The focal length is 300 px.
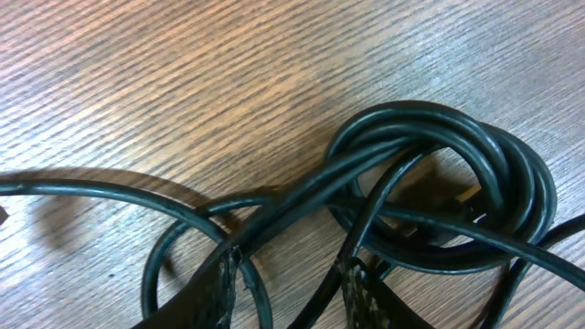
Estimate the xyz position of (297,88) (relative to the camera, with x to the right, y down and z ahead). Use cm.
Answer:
(0.2, -3.1, 11.9)

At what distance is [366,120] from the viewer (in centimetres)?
10.7

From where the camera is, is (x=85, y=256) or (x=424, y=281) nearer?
(x=85, y=256)

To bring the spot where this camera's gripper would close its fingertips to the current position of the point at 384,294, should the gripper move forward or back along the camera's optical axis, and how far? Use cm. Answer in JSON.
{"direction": "back", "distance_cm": 2.7}

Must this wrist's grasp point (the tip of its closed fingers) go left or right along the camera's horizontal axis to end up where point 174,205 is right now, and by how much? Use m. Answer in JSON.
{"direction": "left", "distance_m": 0.043}

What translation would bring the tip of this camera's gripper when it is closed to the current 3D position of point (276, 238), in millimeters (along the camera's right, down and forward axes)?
(-6, -3, 29)

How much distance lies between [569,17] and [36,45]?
0.224 metres

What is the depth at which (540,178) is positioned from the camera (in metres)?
0.104

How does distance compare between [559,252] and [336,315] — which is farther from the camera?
[559,252]

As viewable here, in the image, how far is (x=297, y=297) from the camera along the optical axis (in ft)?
0.425

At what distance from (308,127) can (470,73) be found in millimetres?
79

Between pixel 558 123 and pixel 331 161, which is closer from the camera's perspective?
pixel 331 161

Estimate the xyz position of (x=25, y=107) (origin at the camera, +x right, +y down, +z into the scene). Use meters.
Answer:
(-0.092, -0.020, 0.101)

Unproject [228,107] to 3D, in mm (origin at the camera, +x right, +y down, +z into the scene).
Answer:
(-25, -22, 114)

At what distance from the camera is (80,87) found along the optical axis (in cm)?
10.4

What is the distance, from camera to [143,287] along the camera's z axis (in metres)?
0.112

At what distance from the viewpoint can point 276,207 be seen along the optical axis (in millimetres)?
108

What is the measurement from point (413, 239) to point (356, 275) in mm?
49

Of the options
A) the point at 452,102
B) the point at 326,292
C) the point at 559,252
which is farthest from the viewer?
the point at 559,252

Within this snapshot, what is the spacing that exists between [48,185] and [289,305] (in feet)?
0.340

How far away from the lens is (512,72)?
0.137m

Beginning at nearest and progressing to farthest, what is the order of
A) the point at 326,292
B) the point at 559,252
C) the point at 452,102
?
1. the point at 326,292
2. the point at 452,102
3. the point at 559,252

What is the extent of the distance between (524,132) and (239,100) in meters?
0.136

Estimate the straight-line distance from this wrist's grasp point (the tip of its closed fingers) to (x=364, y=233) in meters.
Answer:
0.030

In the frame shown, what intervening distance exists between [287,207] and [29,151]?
0.305 ft

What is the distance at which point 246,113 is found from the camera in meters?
0.116

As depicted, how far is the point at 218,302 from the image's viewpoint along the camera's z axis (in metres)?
0.074
